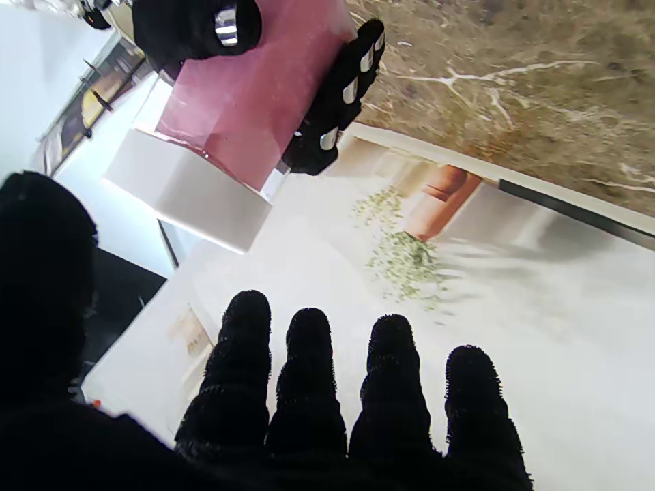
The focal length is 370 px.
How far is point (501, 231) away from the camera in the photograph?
64.9cm

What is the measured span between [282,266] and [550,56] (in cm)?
69.6

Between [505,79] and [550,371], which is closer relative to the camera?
[505,79]

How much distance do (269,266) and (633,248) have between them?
0.70 meters

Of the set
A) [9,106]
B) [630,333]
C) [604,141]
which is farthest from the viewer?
[9,106]

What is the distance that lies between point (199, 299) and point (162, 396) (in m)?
0.28

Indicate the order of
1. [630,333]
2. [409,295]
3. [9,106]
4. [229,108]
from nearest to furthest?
1. [229,108]
2. [630,333]
3. [409,295]
4. [9,106]

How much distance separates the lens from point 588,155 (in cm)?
43.5

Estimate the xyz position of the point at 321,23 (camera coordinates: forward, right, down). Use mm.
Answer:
(168, -3, -99)

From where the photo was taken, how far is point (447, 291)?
655 mm

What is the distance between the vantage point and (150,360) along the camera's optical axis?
1.08 metres

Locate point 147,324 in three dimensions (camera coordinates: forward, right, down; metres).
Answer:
(1.187, -0.602, 0.265)

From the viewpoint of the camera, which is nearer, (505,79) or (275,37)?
(275,37)

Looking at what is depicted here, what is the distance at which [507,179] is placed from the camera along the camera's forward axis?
618 millimetres

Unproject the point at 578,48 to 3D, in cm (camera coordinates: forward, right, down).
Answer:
(32.6, 20.4, -16.1)

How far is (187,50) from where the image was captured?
15.9 cm

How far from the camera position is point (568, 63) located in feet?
1.13

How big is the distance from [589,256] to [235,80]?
577 mm

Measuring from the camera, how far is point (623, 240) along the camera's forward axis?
54.4cm

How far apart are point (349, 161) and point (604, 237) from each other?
0.56 meters

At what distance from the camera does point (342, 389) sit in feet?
2.21

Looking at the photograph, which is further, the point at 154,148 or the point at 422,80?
the point at 422,80

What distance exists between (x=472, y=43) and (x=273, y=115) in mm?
324
